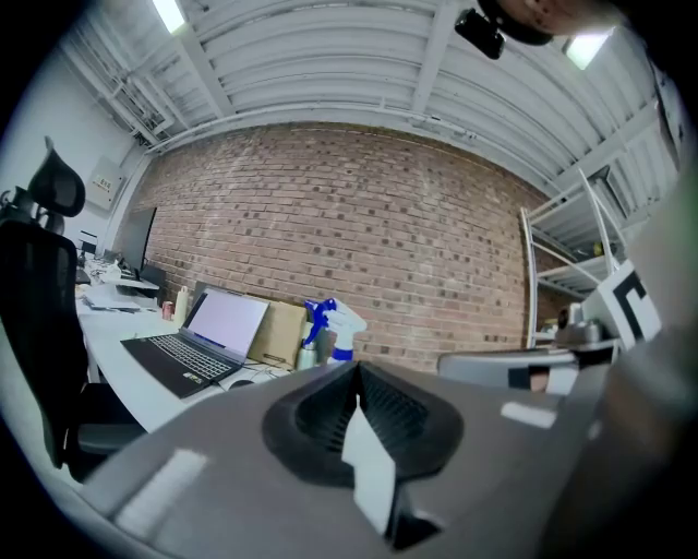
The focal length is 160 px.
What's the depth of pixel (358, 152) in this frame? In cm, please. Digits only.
99
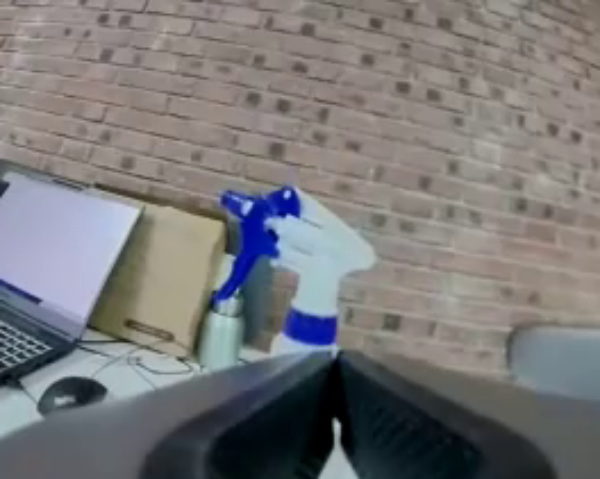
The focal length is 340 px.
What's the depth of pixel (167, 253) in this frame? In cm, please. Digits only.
58
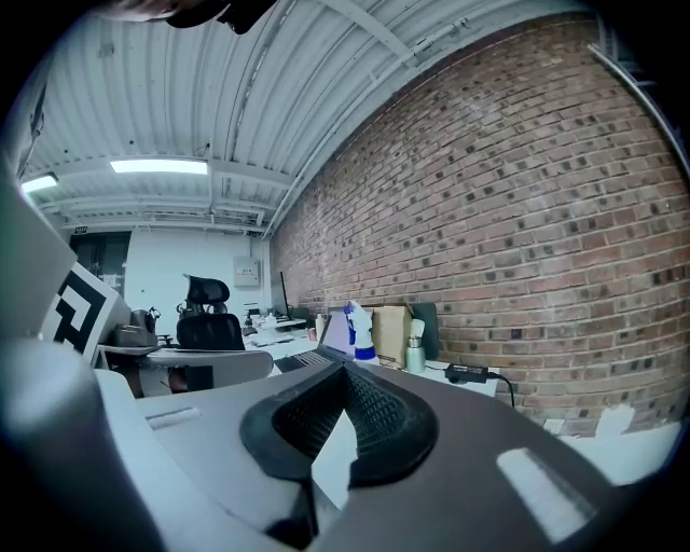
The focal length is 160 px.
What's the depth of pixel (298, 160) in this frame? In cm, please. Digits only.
174
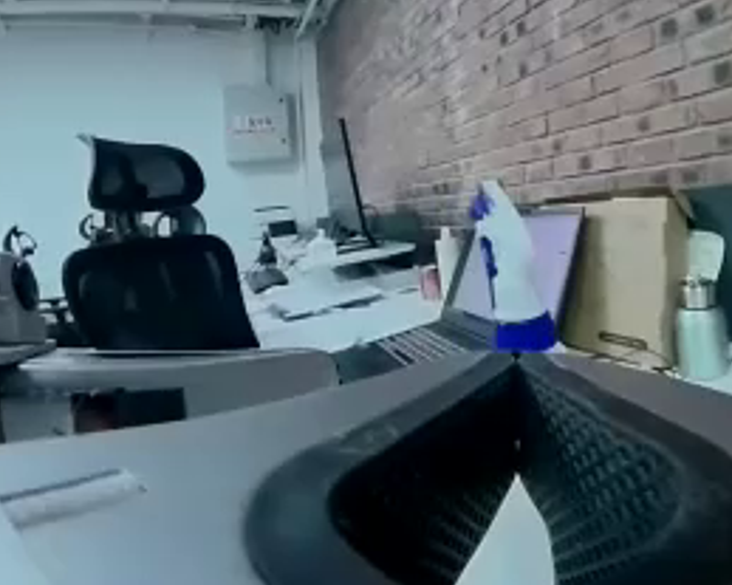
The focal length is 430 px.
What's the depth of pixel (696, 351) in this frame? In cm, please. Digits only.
45
